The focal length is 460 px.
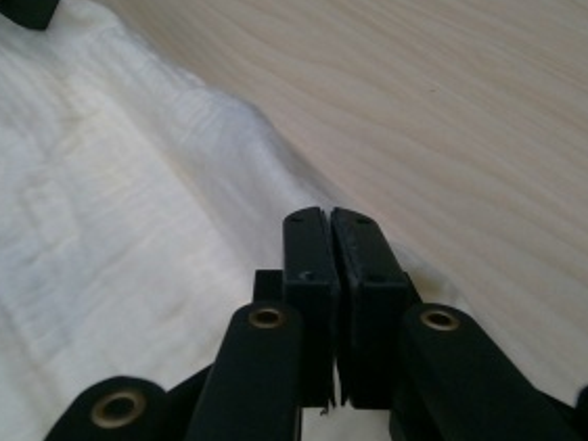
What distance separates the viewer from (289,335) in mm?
68

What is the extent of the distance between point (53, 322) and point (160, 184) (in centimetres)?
6.6

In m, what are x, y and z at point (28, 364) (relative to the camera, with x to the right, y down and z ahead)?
(-0.093, 0.050, 0.155)

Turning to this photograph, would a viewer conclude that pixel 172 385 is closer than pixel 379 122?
Yes

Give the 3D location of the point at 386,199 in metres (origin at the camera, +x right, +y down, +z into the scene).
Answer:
(0.036, -0.008, 0.180)

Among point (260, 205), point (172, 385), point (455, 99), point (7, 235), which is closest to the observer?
point (172, 385)

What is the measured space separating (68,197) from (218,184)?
0.070 meters

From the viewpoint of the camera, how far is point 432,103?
204 millimetres

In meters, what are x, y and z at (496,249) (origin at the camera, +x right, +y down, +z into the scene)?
(0.073, 0.010, 0.165)

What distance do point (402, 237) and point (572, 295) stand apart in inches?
2.28

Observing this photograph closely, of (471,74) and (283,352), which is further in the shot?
(471,74)

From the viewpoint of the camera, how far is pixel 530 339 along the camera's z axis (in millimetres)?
148

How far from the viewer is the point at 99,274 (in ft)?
0.562

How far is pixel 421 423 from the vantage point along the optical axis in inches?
2.69

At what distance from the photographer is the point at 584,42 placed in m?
0.217

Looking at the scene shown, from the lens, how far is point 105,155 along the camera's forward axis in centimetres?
19.8

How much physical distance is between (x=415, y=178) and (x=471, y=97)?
0.053 meters

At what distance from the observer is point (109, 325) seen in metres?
0.161

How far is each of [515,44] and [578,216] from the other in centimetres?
9.7

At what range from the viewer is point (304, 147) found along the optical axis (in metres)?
0.197

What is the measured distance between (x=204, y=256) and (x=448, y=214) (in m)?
0.094

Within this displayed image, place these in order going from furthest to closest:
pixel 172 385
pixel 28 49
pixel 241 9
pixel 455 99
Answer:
1. pixel 241 9
2. pixel 28 49
3. pixel 455 99
4. pixel 172 385

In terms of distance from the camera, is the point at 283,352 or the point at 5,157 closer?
the point at 283,352
